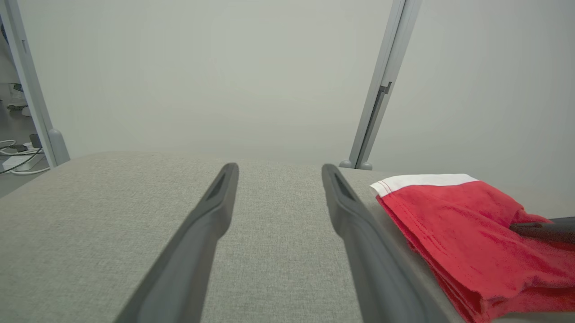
How far does point [120, 128] sit from point [161, 56]?
A. 127.6 centimetres
B. 59.5 centimetres
C. 27.7 centimetres
C
Give the depth of point [333, 240] relative to the camera.
A. 8.2 centimetres
B. 24.5 centimetres
C. 42.3 centimetres
D. 14.2 centimetres
B
Between point [523, 283] and point [113, 148], what's closest to the camera?
A. point [523, 283]
B. point [113, 148]
A
From this vantage point, how far off is point [377, 48]?
A. 34.7 centimetres
B. 57.4 centimetres
B
how far is point [363, 41] from point [377, 48] in real life
A. 2.1 centimetres
B. 3.0 centimetres
C. 4.4 centimetres
C
Distance of point [363, 41] from the lens?
A. 118.8 centimetres
B. 56.6 centimetres
C. 249.0 centimetres
B
